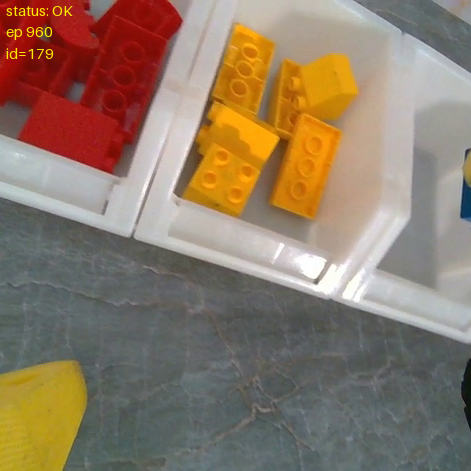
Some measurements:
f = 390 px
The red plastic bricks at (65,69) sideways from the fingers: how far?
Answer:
0.11 m left.
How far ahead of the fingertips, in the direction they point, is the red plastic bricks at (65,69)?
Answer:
About 0.16 m.
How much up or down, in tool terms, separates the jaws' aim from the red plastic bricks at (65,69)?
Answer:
0.06 m up.
